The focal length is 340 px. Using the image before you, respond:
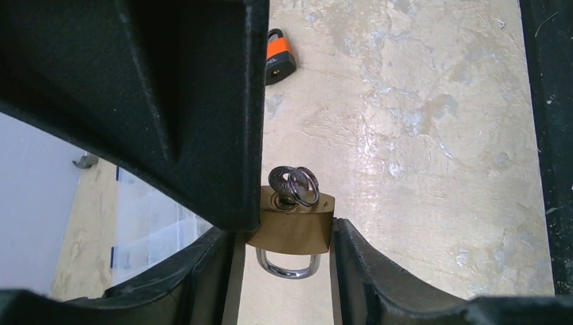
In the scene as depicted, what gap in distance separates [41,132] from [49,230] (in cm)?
17.1

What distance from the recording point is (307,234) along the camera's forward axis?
12.6 cm

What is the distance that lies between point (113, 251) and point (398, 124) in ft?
1.201

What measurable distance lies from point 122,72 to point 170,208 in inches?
13.51

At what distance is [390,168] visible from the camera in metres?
0.290

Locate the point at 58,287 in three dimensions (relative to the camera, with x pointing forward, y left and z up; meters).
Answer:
(0.577, 0.375, -0.207)

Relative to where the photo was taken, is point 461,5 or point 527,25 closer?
point 527,25

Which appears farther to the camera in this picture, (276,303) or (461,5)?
(461,5)

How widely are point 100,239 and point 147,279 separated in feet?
1.765

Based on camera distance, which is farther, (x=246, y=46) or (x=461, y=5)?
(x=461, y=5)

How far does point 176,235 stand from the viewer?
370 mm

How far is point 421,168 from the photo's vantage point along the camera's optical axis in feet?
0.903

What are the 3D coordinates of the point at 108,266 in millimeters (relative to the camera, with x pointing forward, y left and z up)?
(508, 258, -151)

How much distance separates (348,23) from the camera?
0.367m

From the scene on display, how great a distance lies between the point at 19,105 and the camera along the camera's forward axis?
3.01 inches

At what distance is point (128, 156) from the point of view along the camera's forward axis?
9.1 centimetres

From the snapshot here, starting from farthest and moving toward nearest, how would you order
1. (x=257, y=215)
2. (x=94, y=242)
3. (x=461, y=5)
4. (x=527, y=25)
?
(x=94, y=242) → (x=461, y=5) → (x=527, y=25) → (x=257, y=215)

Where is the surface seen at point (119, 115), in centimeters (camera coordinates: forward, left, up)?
(8.1, 3.8, 1.1)

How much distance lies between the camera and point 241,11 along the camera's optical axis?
0.203ft

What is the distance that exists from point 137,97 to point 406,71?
0.282 m

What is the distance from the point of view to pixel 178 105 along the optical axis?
0.255 ft

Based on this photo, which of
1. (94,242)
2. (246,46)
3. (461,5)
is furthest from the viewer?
(94,242)

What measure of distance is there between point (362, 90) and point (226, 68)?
28.1 cm
